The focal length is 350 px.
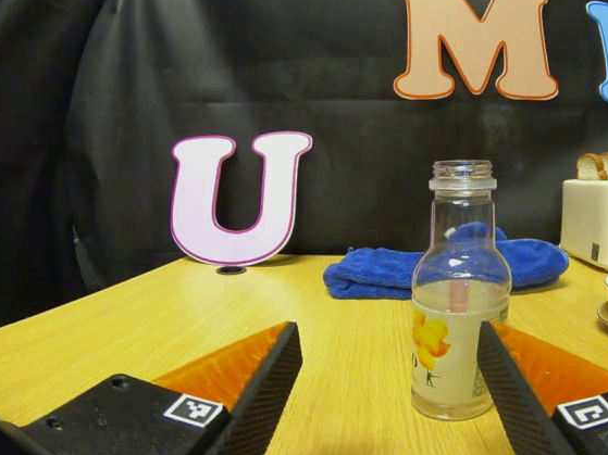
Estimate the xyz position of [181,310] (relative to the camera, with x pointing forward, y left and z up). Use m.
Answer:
(0.418, 0.161, -0.122)

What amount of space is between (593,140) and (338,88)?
54.4cm

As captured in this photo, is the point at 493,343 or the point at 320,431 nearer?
the point at 493,343

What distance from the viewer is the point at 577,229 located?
1.509 feet

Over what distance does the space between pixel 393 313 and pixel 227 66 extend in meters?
0.603

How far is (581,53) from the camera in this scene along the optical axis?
1.525 ft

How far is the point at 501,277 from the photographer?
0.163 m

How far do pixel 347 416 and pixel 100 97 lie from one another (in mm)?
873

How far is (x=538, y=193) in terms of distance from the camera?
56.0 cm

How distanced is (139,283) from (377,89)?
22.38 inches

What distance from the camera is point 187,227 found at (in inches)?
25.53

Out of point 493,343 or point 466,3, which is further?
point 466,3

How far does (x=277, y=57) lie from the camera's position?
61.1 cm

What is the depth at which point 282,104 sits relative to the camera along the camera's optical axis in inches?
25.02

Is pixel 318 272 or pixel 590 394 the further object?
pixel 318 272

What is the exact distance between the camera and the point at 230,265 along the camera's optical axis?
2.077 ft

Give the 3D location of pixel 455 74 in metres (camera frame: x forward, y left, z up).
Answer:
(0.545, -0.273, 0.325)
